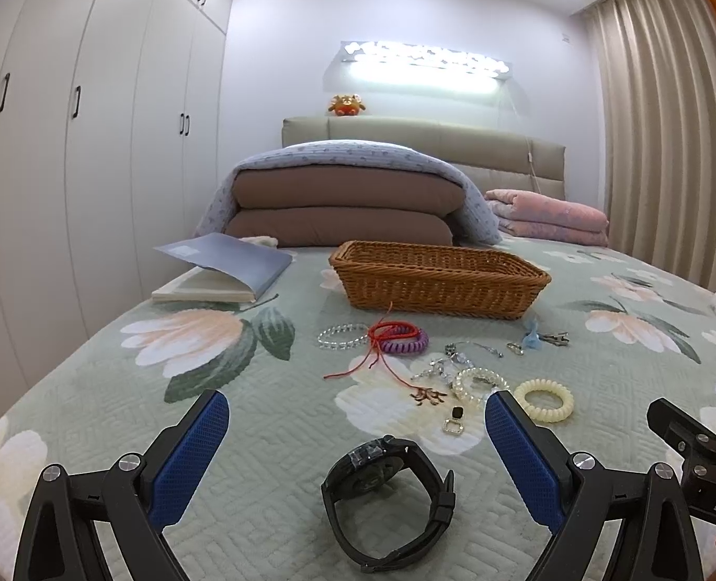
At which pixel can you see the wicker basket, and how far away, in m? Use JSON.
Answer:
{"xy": [439, 278], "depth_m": 0.364}

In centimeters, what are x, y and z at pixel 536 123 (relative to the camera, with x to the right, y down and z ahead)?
(129.7, -123.5, 186.4)

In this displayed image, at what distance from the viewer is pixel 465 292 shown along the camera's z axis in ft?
1.25

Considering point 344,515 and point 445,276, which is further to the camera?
point 445,276

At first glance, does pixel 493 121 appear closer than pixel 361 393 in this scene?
No

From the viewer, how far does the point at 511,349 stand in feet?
1.03

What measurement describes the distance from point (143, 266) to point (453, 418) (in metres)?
1.53

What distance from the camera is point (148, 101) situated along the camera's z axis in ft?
3.64

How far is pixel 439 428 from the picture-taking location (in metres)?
0.21

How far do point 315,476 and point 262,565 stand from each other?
0.07 m

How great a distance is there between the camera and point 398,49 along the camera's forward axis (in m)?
1.68

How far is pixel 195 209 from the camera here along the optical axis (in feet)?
5.80

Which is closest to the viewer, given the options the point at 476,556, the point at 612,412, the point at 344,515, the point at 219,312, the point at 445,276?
the point at 476,556

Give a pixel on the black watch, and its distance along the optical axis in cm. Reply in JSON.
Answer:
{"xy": [389, 495], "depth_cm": 15.5}

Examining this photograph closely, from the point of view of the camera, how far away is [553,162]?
5.916 feet

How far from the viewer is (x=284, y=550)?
117 millimetres

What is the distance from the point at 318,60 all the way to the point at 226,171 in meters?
1.01

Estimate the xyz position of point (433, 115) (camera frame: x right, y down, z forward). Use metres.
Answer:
(0.507, -1.185, 1.908)

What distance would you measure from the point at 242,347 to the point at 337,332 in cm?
10.3
